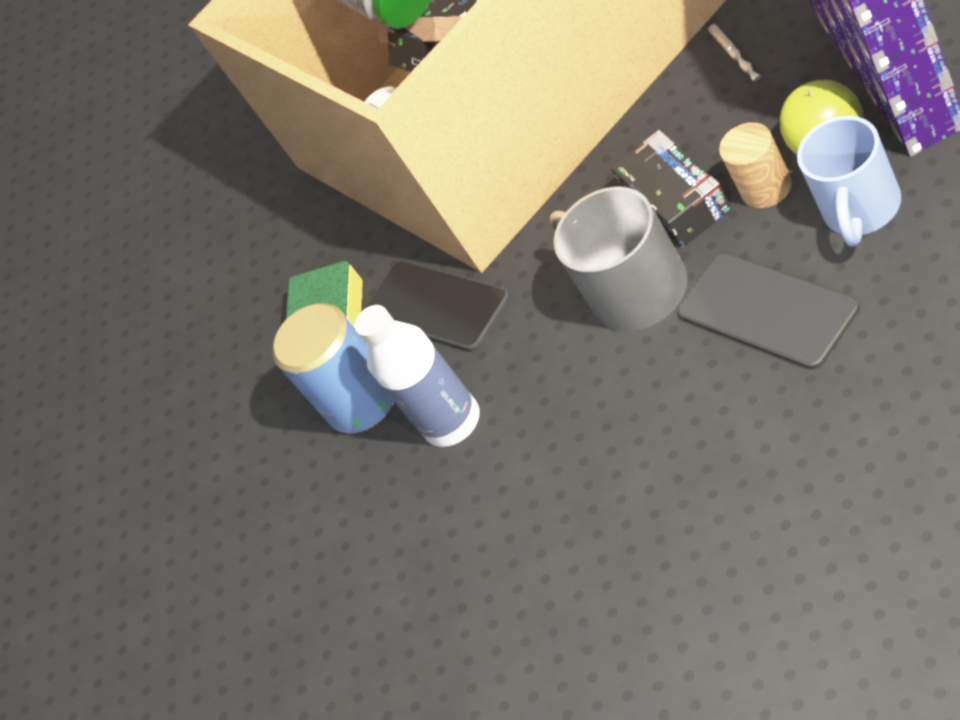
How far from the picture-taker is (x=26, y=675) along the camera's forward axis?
1733 mm

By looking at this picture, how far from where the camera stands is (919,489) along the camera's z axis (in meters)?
1.453

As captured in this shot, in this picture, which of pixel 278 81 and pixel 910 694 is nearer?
pixel 910 694

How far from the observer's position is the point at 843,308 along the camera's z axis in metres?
1.569

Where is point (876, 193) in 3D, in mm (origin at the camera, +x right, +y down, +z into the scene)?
(332, -139, 1582)

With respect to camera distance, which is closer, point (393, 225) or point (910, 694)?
point (910, 694)

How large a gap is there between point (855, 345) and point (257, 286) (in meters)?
0.638

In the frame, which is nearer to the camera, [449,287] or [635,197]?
[635,197]

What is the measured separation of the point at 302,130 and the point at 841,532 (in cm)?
68.4

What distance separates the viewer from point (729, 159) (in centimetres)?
164.1

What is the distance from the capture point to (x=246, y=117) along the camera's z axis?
2061 mm

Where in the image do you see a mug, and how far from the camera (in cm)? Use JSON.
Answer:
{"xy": [608, 240], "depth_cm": 169.2}

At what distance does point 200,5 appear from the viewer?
2.217 m

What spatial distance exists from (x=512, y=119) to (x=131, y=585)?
21.77 inches

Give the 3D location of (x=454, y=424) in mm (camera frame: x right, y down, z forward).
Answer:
(-22, 57, 1657)

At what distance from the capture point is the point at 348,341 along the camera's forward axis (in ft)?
5.448

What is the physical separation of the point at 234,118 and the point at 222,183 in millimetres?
94

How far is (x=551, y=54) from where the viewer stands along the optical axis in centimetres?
172.3

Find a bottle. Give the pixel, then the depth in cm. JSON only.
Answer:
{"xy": [417, 378], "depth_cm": 160.3}
